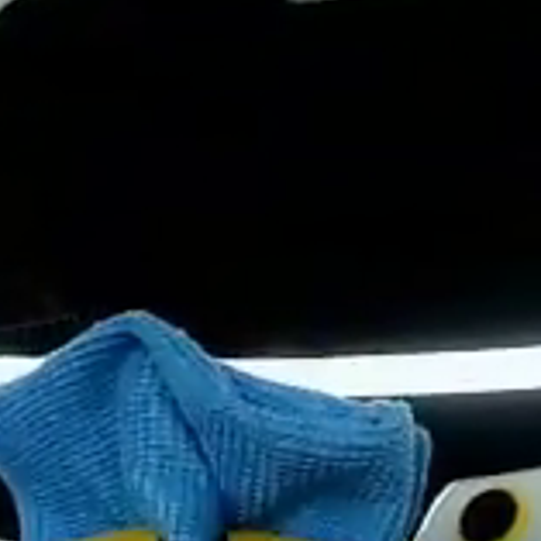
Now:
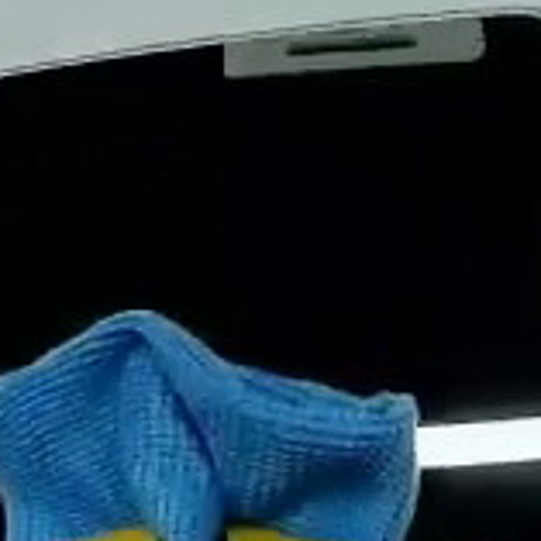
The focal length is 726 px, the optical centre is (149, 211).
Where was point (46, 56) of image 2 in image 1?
out of view
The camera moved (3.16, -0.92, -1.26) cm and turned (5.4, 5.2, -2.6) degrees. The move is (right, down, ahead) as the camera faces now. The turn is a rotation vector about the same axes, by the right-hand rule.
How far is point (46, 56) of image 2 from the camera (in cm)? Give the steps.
Same point in image 1: out of view, so can't triangulate
Depth by eye ≈ 22.3 cm
